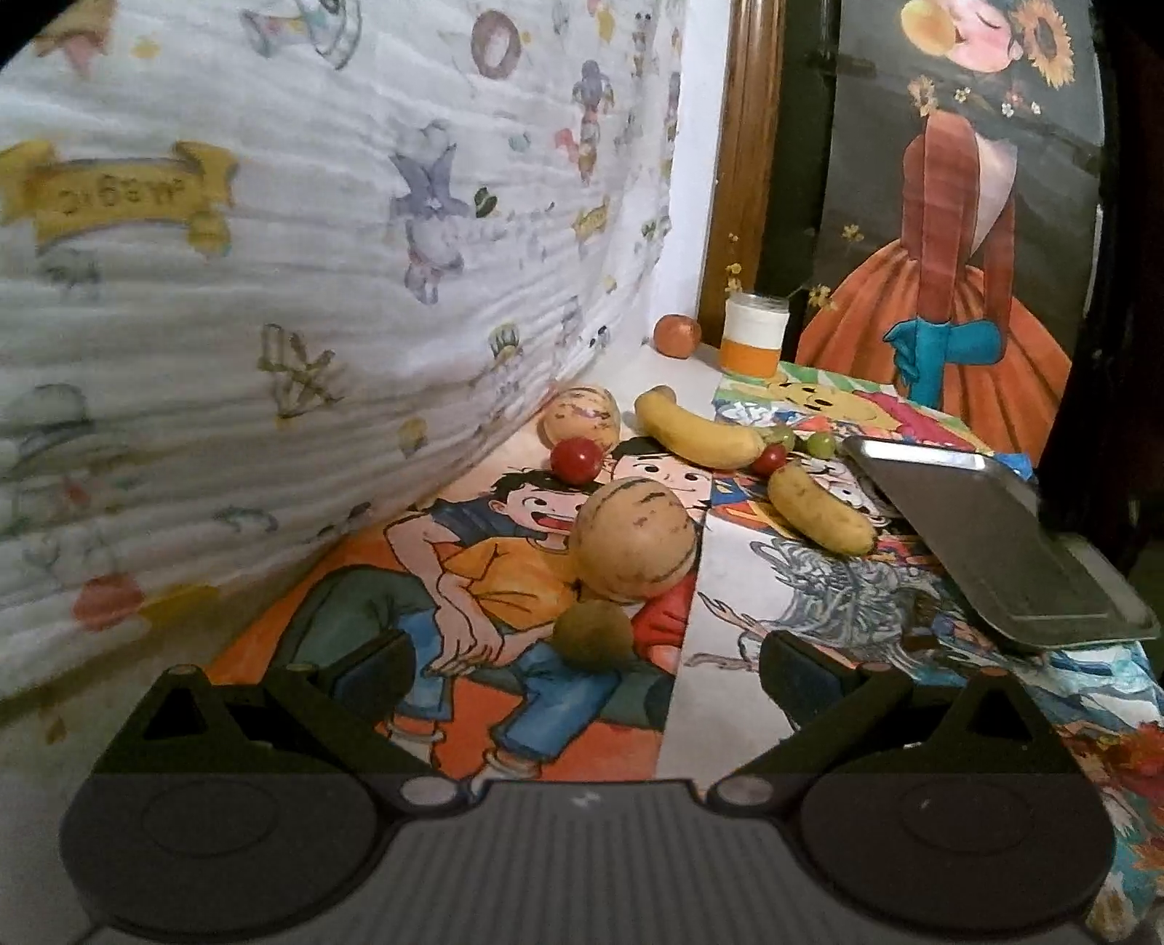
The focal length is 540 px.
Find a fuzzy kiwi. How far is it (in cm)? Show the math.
Location: (594, 630)
Edge pixels: (551, 636), (633, 636)
Span in pixels = 633 − 551 = 82 px
True span ≈ 2.9 cm
Depth = focal length × true span ÷ span in pixels = 540 × 2.9 ÷ 82 = 19.1 cm
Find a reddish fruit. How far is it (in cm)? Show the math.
Location: (676, 336)
Edge pixels: (653, 331), (700, 341)
Span in pixels = √((700 − 653)² + (341 − 331)²) = 48 px
True span ≈ 6.4 cm
Depth = focal length × true span ÷ span in pixels = 540 × 6.4 ÷ 48 = 72.0 cm
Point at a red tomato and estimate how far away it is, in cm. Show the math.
Location: (576, 460)
Edge pixels: (551, 450), (599, 470)
Span in pixels = √((599 − 551)² + (470 − 450)²) = 52 px
True span ≈ 3.1 cm
Depth = focal length × true span ÷ span in pixels = 540 × 3.1 ÷ 52 = 32.2 cm
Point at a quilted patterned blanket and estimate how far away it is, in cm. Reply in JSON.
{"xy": [291, 254], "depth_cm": 12.7}
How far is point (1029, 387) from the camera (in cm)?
77.4
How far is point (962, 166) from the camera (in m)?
0.65
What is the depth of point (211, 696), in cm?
7.0
